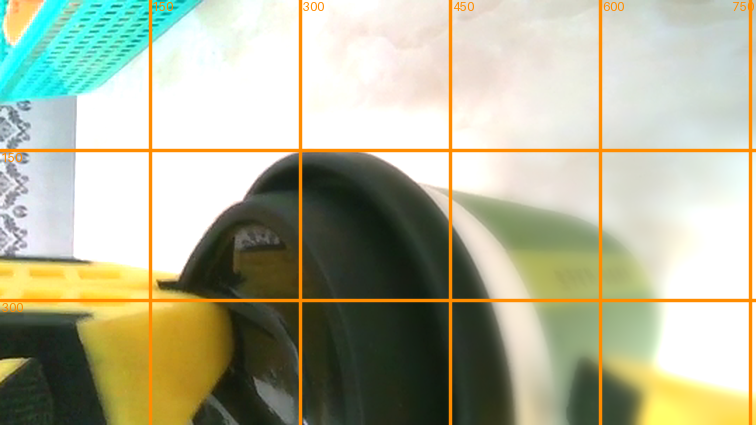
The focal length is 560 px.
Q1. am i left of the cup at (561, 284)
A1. Yes.

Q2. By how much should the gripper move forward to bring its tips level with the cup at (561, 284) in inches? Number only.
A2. 1.0

